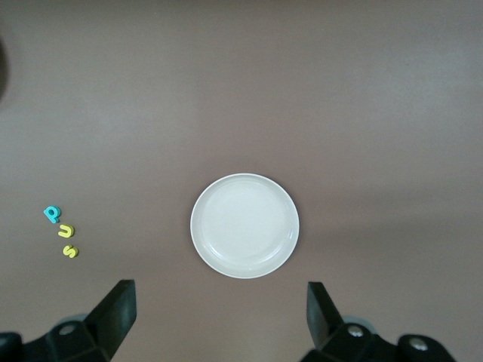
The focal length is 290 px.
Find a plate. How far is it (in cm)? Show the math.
Location: (244, 216)
Edge pixels: (190, 225), (298, 225)
Apparent size = 298 - 190 = 108 px
Real size ~ 19.7 cm
Depth = focal length * real size / apparent size = 290 * 19.7 / 108 = 52.9 cm
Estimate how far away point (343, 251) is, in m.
0.553
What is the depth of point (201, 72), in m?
0.518
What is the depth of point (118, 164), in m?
0.546
